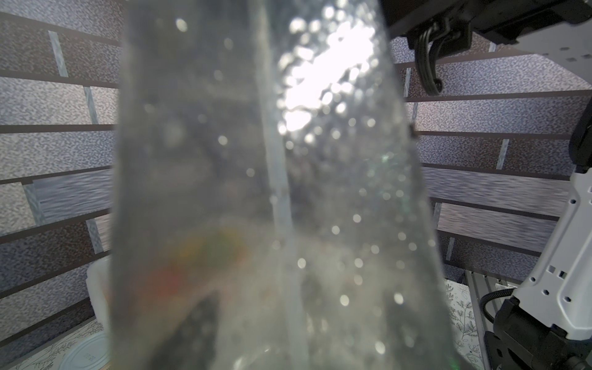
- Which sits closer to the camera, the spot at pixel [469, 72] or the spot at pixel [67, 28], in this frame?
- The spot at pixel [67, 28].
- What's nearer the camera in this picture, the spot at pixel [499, 52] or the spot at pixel [97, 303]?
- The spot at pixel [97, 303].
- Let me know the depth of the spot at pixel [59, 173].
- ~41.6 centimeters.
- Give an estimate of the distance between the spot at pixel [67, 28] and the spot at pixel [59, 173].
- ~26.4 centimeters.
- In this picture, how far from the camera is the spot at pixel [467, 315]?
- ~45.9 centimeters.
- Estimate depth: the spot at pixel [408, 110].
- ~59.6 centimeters.
